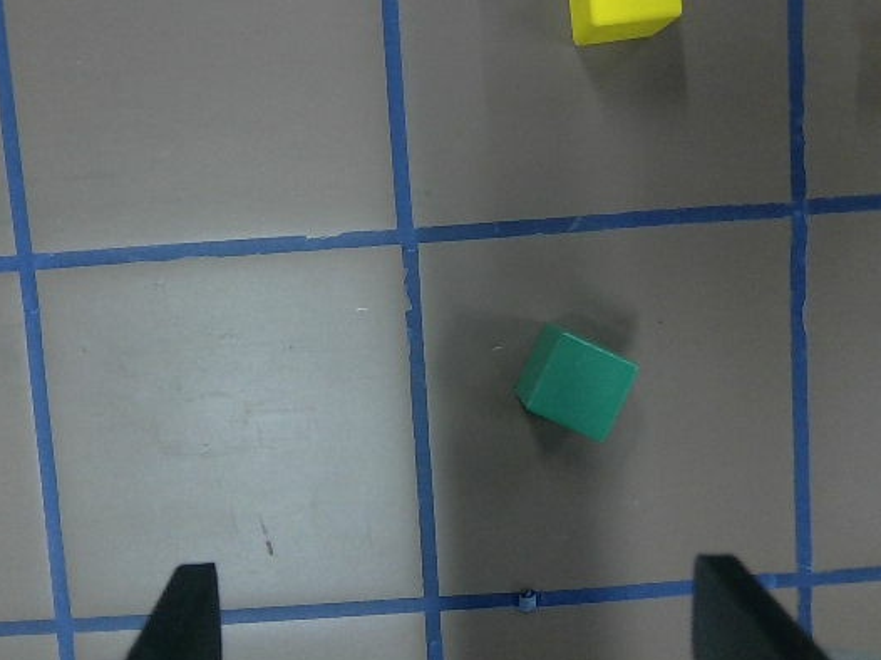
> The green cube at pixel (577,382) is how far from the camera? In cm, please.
I'd estimate 44.1 cm.
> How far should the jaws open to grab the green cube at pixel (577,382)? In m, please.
roughly 0.060 m
